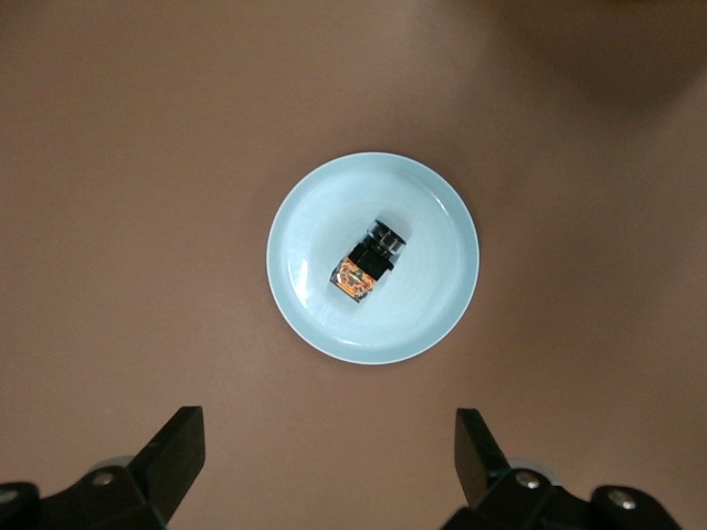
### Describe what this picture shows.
A view from above of a small black, clear and orange object lying on a round light blue plate on a brown surface, with two black gripper fingers at the bottom edge.

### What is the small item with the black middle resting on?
It is resting on a pale blue plate.

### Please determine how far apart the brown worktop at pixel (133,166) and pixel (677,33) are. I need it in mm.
My estimate is 496 millimetres.

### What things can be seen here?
a plate, a small black and orange object, a brown surface, two black gripper fingers

